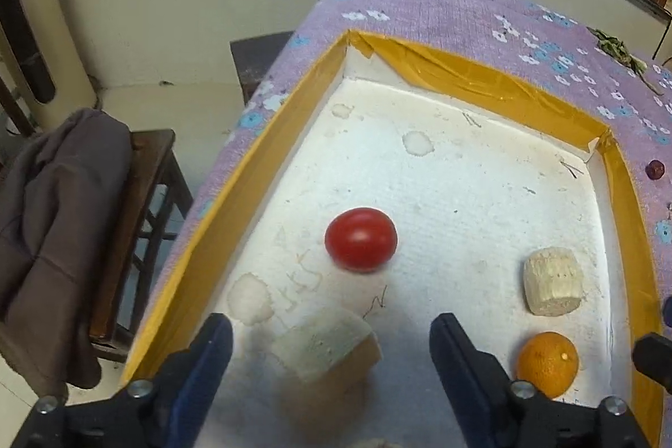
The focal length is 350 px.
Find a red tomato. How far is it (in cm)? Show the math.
Pixel: (361, 238)
Edges: (331, 259), (391, 221)
Span in the image = sqrt((391 - 331)^2 + (259 - 221)^2) = 71 px
Real span: about 3.2 cm
Distance = focal length * real span / span in the image = 350 * 3.2 / 71 = 15.8 cm
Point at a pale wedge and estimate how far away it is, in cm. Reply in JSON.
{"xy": [327, 343], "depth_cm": 11.9}
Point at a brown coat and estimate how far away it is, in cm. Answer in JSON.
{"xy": [47, 233], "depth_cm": 41.0}
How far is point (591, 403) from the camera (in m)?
0.130
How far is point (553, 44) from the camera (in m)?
0.375
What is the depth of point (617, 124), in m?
0.275
